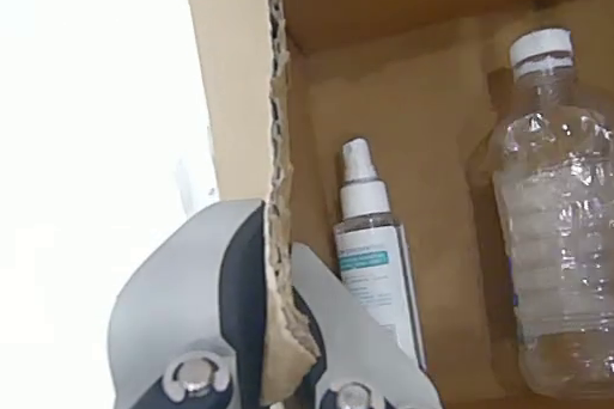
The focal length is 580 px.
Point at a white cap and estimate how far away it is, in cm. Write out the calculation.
Position in the image: (364, 193)
Endpoints: (355, 139), (366, 214)
Apparent size = √((366 − 355)² + (214 − 139)²) = 76 px
Real size ≈ 4.4 cm
Distance = focal length × real size ÷ apparent size = 580 × 4.4 ÷ 76 = 33.6 cm
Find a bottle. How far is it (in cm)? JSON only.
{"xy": [369, 240], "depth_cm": 31.0}
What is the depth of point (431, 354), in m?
0.339
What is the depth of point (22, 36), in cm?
42.9
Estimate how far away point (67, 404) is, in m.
0.423
